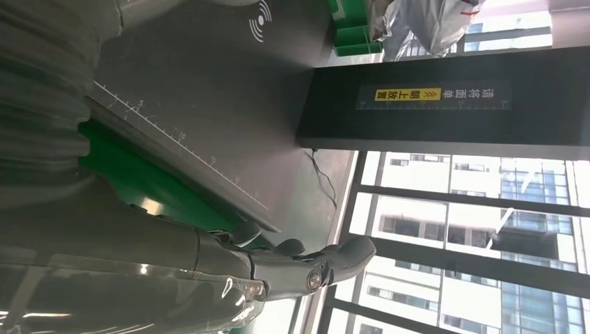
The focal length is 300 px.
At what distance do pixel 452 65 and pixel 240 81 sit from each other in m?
0.305

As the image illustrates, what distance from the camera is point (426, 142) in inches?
15.74

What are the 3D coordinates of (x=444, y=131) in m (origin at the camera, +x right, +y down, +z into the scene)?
(0.199, -0.052, 0.393)

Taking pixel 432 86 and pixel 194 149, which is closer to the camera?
pixel 194 149

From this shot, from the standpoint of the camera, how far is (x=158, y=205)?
332mm

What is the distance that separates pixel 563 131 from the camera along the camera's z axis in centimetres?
33.9

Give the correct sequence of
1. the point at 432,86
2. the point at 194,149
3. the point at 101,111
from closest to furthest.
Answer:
the point at 101,111
the point at 194,149
the point at 432,86

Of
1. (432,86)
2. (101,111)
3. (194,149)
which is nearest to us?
(101,111)

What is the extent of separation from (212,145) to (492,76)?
375 millimetres

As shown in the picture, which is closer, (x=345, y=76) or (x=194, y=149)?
(x=194, y=149)

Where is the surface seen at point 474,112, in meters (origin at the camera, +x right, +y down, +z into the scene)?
(0.235, -0.076, 0.388)

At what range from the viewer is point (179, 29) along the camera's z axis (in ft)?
0.879

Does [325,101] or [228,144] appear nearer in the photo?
[228,144]

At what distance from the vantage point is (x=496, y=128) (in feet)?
1.211

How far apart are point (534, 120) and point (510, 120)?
0.024 meters

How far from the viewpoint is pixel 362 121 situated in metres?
0.449

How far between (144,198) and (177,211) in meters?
0.050

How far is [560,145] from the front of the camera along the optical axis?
336 millimetres

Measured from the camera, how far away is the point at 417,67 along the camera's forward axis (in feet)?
1.479

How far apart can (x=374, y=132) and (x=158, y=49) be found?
0.299 metres

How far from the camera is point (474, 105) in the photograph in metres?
0.391

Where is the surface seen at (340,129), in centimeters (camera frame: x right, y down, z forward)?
(7.1, -6.3, 45.8)

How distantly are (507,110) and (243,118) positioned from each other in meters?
0.330
